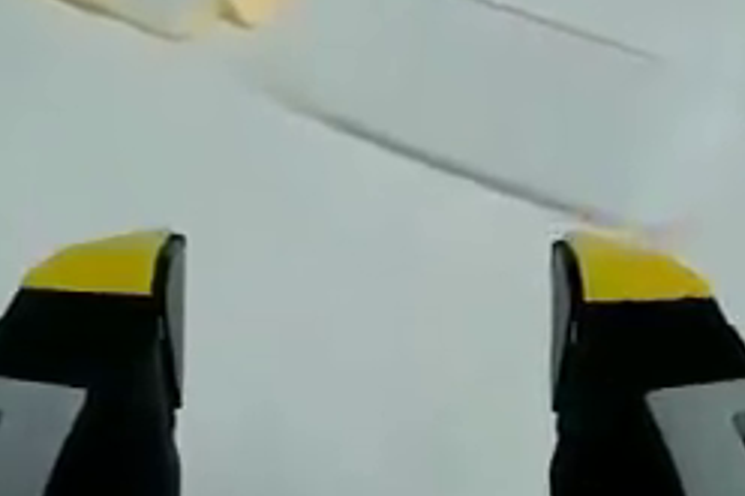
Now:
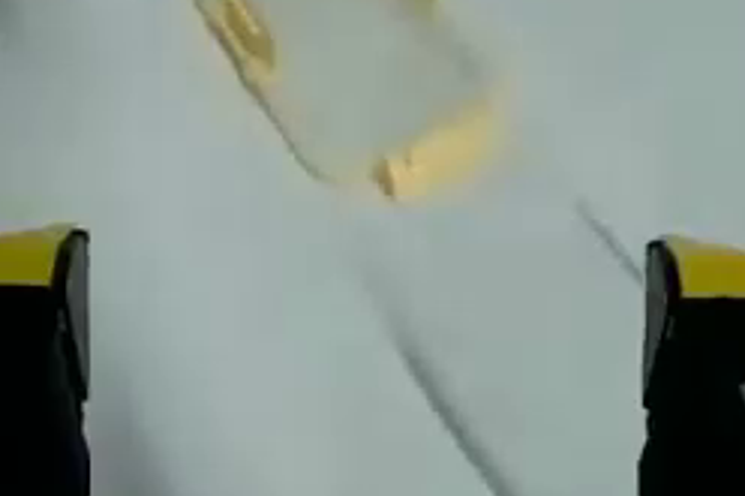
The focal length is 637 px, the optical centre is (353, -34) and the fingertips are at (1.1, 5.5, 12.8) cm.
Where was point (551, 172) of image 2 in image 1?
out of view
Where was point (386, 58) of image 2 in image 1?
out of view
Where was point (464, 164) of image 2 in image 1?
out of view
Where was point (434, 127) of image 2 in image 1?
out of view
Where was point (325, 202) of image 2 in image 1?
[191, 50]
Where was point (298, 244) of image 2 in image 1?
[192, 87]
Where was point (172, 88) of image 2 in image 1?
[19, 36]
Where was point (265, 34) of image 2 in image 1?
out of view
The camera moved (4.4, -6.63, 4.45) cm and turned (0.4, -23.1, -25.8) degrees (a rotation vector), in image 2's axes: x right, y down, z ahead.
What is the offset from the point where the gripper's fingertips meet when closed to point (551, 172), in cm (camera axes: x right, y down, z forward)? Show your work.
Match in image 1: out of view, so can't triangulate
Depth by eye ≈ 28.2 cm
Right of the camera ≈ 9.4 cm
Down from the camera ≈ 9.8 cm
From the fingertips = (right, down, depth) − fingertips = (9.4, 9.8, 28.2) − (1.1, 5.5, 12.8) = (8.3, 4.3, 15.4) cm
Between the fingers? no
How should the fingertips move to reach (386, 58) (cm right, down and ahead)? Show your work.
Match in image 1: out of view, so can't triangulate
Depth by eye ≈ 32.1 cm
Right of the camera = (x − centre x) × depth / focal length = (386 − 353) × 32.1 / 637 = 1.7 cm
Down from the camera = (y − centre y) × depth / focal length = (58 − (-34)) × 32.1 / 637 = 4.6 cm
From the fingertips = (right, down, depth) − fingertips = (1.7, 4.6, 32.1) − (1.1, 5.5, 12.8) = (0.6, -0.9, 19.3) cm
Between the fingers? no
